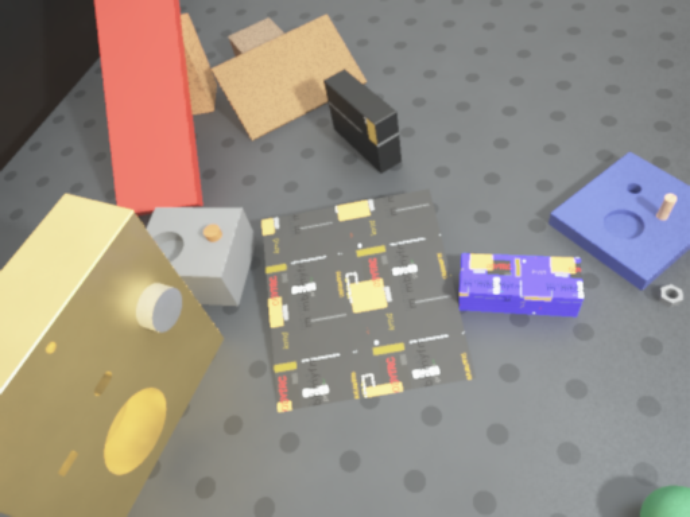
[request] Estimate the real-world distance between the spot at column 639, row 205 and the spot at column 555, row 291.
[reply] About 109 mm.
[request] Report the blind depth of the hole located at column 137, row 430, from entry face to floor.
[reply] About 32 mm.
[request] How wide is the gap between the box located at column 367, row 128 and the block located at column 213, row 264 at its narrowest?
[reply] About 122 mm.
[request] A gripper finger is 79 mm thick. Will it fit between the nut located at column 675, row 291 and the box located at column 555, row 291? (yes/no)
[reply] No.
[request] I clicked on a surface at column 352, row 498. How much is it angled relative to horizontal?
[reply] About 0°.
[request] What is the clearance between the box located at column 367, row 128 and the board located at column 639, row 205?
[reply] About 137 mm.
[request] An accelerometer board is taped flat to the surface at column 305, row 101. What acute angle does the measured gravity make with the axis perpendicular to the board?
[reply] About 33°.
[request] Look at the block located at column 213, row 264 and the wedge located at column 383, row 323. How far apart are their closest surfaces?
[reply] About 11 mm.
